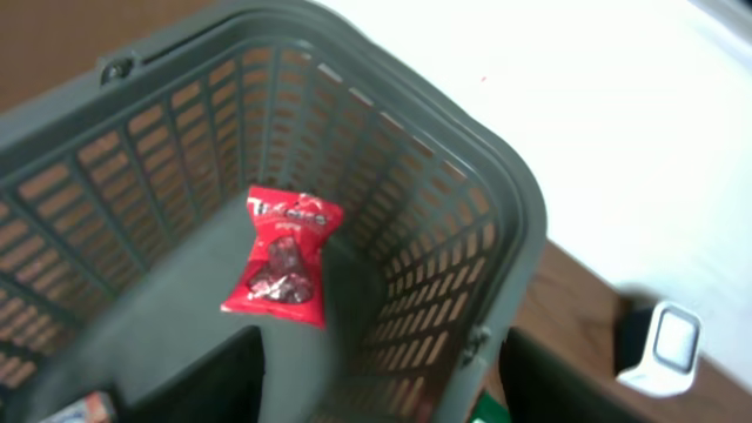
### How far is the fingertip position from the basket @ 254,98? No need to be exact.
13 inches

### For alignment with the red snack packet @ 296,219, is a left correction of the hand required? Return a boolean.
true

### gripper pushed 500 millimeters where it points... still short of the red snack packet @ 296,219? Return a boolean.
false

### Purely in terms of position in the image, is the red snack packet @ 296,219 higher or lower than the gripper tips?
higher

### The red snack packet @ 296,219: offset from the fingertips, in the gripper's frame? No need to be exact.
4 inches to the left, then 5 inches down, then 13 inches forward

